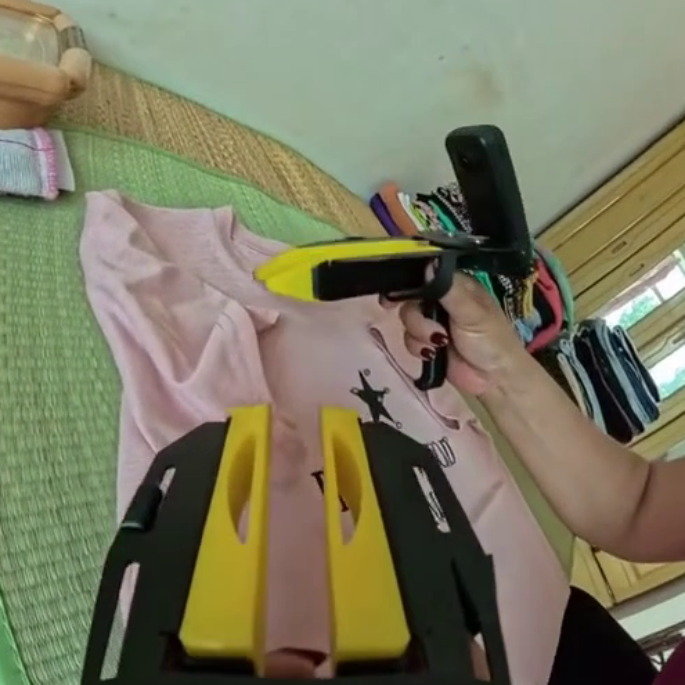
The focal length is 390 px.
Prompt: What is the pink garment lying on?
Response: A green woven mat

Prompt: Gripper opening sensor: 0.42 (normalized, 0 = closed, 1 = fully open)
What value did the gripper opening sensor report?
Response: 0.42

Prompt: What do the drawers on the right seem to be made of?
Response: Wood

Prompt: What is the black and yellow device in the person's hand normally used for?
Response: Gripping and picking up objects

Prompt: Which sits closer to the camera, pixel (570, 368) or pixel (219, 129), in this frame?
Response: pixel (219, 129)

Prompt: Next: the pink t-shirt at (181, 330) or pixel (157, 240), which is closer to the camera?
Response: the pink t-shirt at (181, 330)

